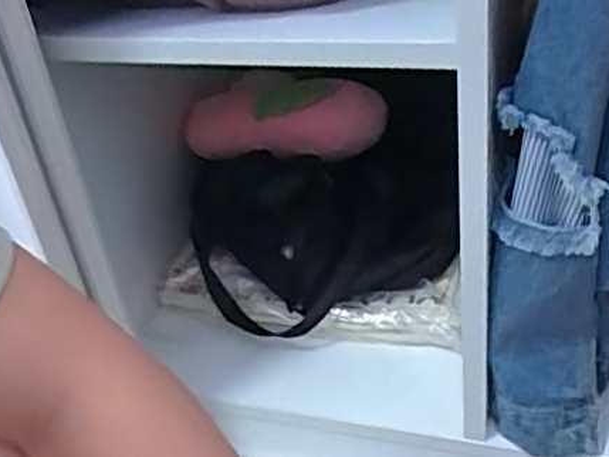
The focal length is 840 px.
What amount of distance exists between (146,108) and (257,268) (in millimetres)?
235

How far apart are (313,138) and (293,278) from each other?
161 millimetres

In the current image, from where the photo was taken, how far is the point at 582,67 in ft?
1.611

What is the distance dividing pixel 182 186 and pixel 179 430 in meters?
0.644

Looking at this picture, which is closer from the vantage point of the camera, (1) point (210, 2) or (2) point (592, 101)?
(2) point (592, 101)

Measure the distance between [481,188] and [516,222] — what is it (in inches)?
1.31

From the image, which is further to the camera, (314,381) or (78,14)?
(314,381)

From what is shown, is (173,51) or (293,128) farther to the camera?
(293,128)

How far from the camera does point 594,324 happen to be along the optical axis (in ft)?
2.108

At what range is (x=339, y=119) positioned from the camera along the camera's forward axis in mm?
876

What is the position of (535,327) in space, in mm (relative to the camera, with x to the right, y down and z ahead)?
(174, 74, 632)

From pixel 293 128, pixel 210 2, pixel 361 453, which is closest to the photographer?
pixel 210 2

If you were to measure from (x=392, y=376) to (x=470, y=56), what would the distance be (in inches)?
14.94

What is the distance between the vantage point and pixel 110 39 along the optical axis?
22.95 inches

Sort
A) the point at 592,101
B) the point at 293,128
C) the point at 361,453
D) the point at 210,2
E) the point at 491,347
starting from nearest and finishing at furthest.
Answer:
the point at 592,101 → the point at 210,2 → the point at 491,347 → the point at 361,453 → the point at 293,128

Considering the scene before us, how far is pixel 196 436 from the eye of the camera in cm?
32.7

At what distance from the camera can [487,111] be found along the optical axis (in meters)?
0.533

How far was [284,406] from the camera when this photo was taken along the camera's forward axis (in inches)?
30.81

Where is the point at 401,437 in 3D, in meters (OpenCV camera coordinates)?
(0.085, 0.185, 0.743)

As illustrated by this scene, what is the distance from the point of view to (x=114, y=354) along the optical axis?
1.047 ft

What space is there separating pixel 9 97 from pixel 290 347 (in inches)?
15.62

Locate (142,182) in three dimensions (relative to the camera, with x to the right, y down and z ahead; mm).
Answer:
(-181, -52, 939)

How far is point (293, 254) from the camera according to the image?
0.815 meters
